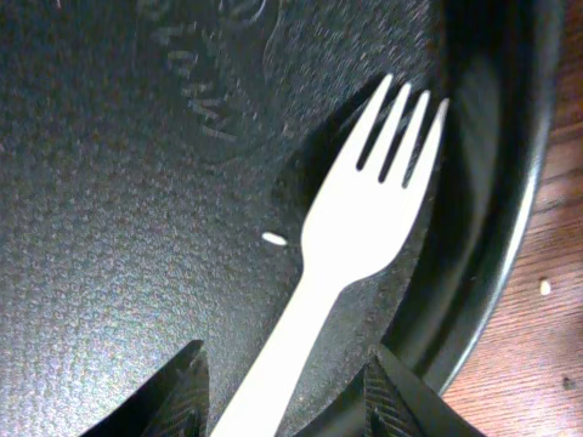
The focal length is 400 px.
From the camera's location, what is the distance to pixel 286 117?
10.6cm

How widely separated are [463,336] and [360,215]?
2.13 inches

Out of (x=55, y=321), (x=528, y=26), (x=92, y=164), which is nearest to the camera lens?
(x=528, y=26)

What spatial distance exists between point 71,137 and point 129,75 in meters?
0.026

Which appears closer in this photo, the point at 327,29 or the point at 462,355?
the point at 327,29

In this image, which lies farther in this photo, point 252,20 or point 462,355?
point 462,355

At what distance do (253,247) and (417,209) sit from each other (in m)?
0.049

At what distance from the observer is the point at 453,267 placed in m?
0.117

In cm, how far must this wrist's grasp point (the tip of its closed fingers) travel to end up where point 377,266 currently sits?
4.0

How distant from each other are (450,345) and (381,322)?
23 mm

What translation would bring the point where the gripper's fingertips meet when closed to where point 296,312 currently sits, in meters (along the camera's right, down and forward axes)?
(0.005, -0.004, 0.033)

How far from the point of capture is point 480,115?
10.0cm

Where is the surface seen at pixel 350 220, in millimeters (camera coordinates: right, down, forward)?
(16, 0, 108)

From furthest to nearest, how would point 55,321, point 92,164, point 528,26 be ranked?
1. point 55,321
2. point 92,164
3. point 528,26

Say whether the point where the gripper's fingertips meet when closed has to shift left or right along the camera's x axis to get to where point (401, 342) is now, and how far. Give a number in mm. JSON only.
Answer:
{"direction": "right", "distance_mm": 38}

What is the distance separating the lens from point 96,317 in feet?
0.451

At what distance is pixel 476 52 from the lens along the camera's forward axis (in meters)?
0.095

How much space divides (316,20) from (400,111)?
3.0 centimetres

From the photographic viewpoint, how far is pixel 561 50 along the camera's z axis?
9.9cm

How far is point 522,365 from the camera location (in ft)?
0.457

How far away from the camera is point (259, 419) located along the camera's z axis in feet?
0.482

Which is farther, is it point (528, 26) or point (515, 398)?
point (515, 398)

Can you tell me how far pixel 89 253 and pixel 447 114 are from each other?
0.379ft

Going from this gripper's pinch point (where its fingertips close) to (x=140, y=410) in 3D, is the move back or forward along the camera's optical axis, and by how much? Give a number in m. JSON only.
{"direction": "back", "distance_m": 0.034}

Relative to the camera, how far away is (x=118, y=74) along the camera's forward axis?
0.104 m

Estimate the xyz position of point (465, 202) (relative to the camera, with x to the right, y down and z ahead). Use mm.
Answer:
(48, -4, 109)

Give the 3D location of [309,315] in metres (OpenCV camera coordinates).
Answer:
(0.006, 0.031, 0.127)
